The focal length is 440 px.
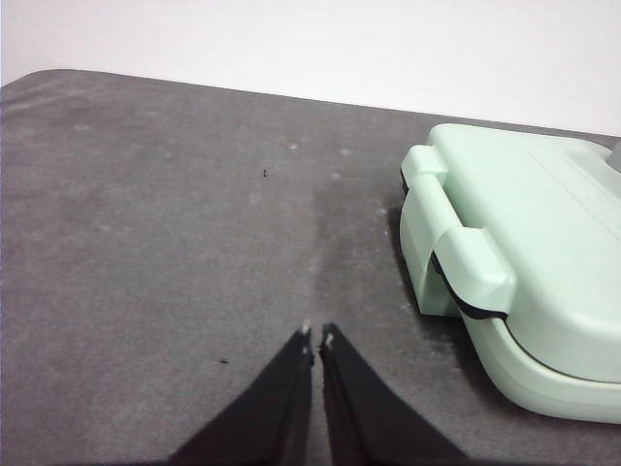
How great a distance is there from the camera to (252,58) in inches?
25.97

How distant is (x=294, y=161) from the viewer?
490mm

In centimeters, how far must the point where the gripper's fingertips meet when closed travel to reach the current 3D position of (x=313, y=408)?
13.2

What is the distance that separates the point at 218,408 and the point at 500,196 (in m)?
0.209

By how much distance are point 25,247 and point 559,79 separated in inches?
29.08

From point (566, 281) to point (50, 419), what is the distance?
0.843ft

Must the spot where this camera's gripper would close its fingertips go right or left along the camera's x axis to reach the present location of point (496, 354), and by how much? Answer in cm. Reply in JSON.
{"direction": "right", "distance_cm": 9.2}

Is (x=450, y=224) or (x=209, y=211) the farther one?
(x=209, y=211)

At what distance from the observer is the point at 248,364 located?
25.5 centimetres

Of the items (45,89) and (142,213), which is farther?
(45,89)

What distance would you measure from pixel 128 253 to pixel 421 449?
0.977ft

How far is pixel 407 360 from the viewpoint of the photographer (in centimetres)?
27.3

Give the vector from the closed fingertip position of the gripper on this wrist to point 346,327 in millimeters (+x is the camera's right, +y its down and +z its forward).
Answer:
(18, 32, 166)

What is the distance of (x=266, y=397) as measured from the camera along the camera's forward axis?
83 millimetres

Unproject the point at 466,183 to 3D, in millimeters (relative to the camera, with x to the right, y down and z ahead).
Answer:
(101, -34, 301)

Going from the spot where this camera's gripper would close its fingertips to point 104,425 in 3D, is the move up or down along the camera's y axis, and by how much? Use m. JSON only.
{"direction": "down", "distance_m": 0.063}

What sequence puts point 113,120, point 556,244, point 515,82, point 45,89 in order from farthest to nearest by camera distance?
point 515,82 > point 45,89 > point 113,120 > point 556,244

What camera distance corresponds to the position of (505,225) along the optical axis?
0.253 meters

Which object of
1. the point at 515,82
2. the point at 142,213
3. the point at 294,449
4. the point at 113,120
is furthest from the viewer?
the point at 515,82

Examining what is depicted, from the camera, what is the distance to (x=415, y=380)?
26.2 centimetres

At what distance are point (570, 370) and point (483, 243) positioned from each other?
7.6 centimetres

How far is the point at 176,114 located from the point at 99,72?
0.197 metres

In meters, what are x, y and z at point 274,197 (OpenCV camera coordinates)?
(-0.041, -0.034, 0.417)

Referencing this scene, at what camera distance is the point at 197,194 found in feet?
1.324

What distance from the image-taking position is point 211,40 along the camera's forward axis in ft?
2.110

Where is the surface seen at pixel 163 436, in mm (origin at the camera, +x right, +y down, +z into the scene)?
(-74, 98, 214)

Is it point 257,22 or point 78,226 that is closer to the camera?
point 78,226
